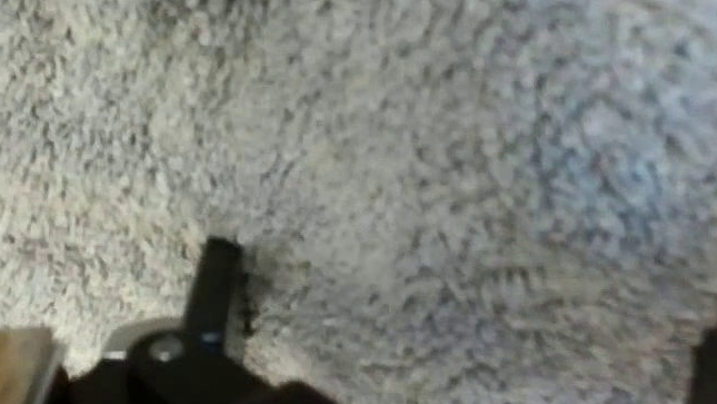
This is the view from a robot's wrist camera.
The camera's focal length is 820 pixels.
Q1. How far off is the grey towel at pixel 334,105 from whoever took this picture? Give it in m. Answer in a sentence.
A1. The distance between the lens and the grey towel at pixel 334,105 is 0.137 meters.

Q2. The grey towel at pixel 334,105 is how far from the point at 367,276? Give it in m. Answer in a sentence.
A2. A string stretched from the point at 367,276 to the grey towel at pixel 334,105 would measure 0.032 meters.

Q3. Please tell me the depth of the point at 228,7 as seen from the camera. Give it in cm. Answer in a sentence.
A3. In this image, the depth of the point at 228,7 is roughly 13.7 centimeters.

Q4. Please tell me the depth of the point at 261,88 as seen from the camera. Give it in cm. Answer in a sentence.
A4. From where the picture was taken, the point at 261,88 is about 14.1 centimeters away.

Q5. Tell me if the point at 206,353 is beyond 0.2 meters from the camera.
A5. No.

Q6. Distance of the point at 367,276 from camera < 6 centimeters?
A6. No.

